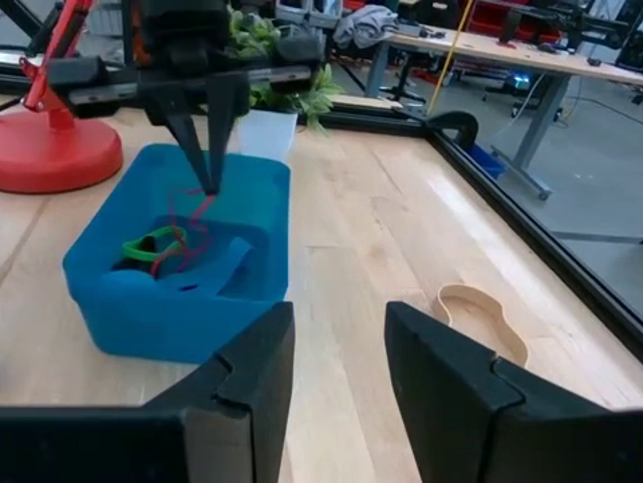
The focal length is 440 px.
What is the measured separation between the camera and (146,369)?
262 mm

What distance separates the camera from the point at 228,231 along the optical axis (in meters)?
0.400

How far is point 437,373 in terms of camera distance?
0.076 meters

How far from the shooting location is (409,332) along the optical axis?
0.088 metres

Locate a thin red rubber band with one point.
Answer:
(190, 212)

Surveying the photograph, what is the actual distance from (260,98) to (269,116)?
2.2 centimetres

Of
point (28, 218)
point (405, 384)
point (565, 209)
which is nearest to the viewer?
point (405, 384)

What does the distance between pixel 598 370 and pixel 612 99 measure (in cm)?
639.7

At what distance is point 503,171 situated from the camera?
270.0cm

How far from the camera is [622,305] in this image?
15.93 inches

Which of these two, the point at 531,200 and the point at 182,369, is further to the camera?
the point at 531,200

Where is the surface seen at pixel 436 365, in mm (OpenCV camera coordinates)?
(20, 22, 77)

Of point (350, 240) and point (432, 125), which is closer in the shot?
point (350, 240)

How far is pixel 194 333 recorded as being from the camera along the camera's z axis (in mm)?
254

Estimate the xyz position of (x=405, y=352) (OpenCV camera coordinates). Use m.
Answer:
(0.017, 0.023, 0.091)

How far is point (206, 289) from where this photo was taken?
1.054 feet

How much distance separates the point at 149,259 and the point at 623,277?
8.146 feet

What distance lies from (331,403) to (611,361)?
24.4cm
